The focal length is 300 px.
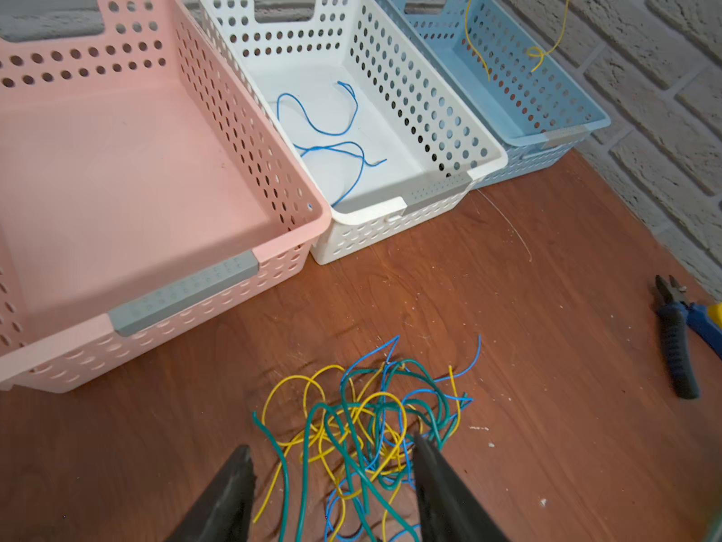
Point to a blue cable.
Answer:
[323, 132]

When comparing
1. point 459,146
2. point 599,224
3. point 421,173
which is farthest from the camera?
point 599,224

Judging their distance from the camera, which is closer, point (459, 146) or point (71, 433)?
point (71, 433)

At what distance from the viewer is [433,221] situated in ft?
1.18

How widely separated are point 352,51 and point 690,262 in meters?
0.58

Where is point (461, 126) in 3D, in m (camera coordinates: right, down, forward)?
(0.106, -0.144, 0.339)

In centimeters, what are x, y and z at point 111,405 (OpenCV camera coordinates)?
(-17.2, 8.6, 19.3)

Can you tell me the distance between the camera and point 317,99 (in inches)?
15.33

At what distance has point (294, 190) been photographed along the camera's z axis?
23.8cm

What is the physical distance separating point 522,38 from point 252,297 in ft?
1.70

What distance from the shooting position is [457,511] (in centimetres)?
6.6

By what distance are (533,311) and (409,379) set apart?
0.563ft

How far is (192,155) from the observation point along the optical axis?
0.30m

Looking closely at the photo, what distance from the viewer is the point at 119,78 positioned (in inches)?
11.67

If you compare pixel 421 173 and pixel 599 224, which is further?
pixel 599 224

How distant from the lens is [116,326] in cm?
14.1

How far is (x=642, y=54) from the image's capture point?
0.48 metres

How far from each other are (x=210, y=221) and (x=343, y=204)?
0.439ft
